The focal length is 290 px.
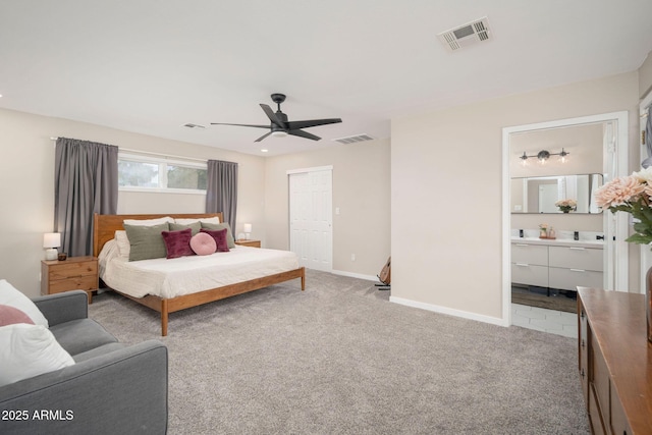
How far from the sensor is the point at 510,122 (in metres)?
3.09

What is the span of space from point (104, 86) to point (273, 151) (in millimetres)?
3373

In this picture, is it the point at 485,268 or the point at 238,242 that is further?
the point at 238,242

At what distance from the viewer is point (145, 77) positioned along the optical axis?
8.93ft

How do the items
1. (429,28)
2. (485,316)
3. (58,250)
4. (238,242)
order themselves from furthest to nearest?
(238,242) → (58,250) → (485,316) → (429,28)

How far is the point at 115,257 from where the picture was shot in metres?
3.91

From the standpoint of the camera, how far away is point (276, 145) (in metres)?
5.47

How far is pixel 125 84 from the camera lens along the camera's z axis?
2.85 metres

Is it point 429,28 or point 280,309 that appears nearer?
point 429,28

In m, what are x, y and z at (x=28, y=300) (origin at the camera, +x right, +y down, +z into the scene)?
(-1.75, 0.49, 1.73)

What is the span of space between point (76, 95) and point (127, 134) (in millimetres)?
1475

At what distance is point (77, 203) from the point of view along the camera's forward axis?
405 cm

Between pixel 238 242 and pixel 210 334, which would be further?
pixel 238 242

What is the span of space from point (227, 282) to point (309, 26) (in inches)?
108

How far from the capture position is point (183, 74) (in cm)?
266

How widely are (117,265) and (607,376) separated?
4415 mm

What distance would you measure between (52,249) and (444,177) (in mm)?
5039

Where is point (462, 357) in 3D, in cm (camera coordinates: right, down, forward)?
(113, 116, 246)

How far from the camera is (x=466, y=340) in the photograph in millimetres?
2764

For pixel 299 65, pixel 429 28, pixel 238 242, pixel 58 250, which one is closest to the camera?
pixel 429 28

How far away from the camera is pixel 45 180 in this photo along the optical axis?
12.7ft

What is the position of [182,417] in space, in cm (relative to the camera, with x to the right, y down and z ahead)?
(-84, 117, 172)

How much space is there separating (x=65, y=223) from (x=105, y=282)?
97cm
